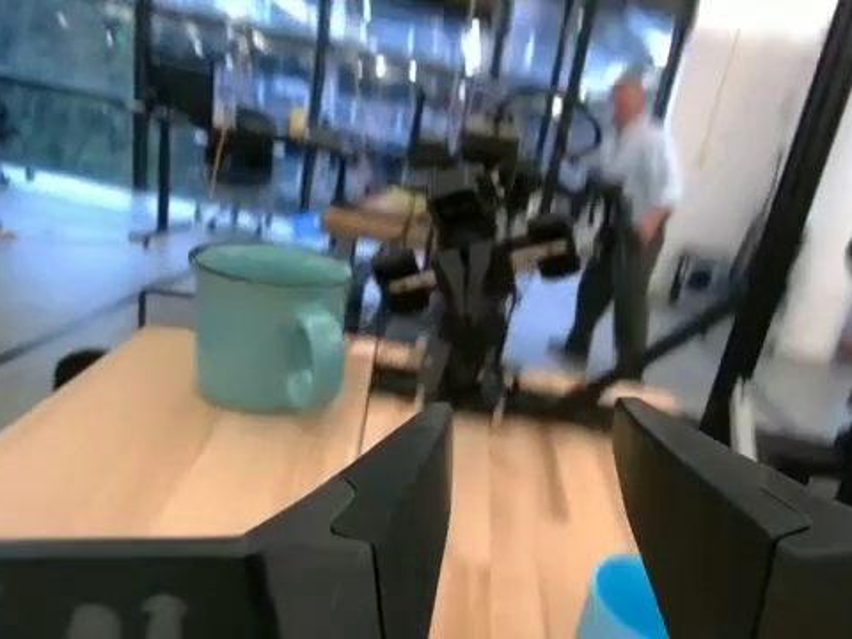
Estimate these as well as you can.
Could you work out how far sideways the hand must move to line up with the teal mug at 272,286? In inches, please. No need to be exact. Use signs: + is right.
-6
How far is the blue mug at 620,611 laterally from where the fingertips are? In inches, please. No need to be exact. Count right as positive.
4
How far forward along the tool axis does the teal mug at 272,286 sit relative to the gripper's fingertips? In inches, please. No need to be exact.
10
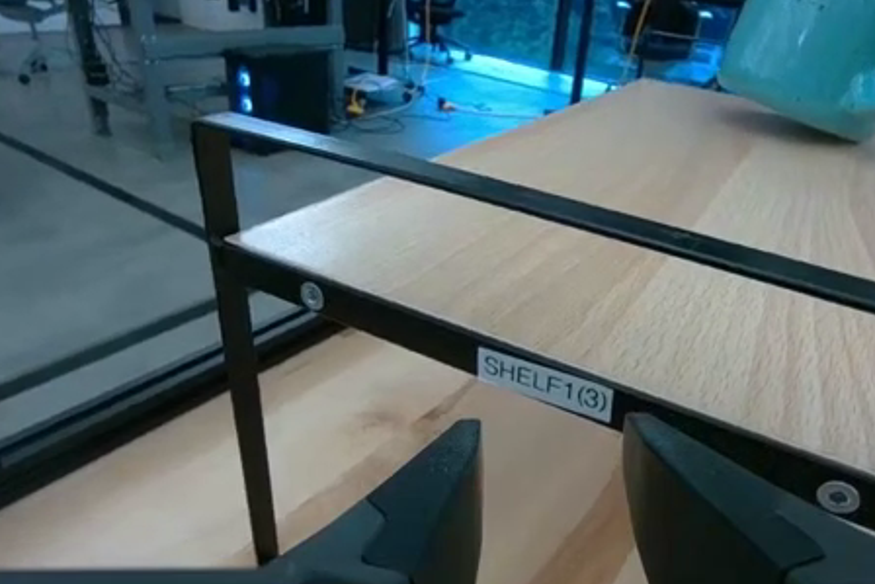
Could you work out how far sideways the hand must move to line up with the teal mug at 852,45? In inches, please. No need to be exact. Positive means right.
6
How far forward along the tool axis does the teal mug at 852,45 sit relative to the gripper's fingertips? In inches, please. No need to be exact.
9
